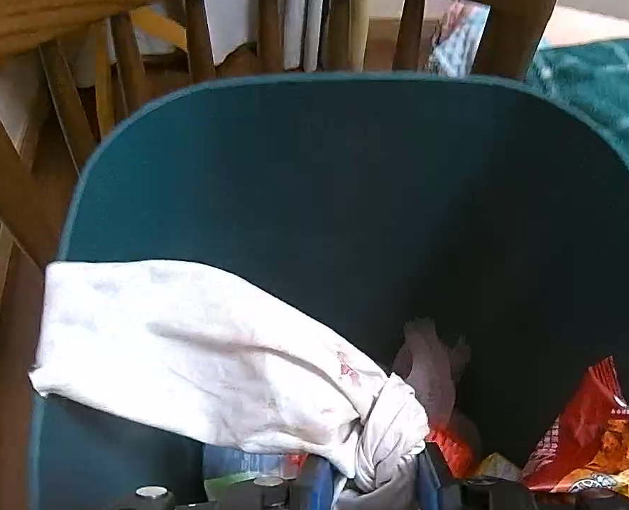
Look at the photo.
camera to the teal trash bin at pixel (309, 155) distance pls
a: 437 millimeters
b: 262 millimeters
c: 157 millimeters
b

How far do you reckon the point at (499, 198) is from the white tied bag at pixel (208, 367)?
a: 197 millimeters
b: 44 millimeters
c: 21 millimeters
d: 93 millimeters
a

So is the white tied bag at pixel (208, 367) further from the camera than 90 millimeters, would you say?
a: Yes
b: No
a

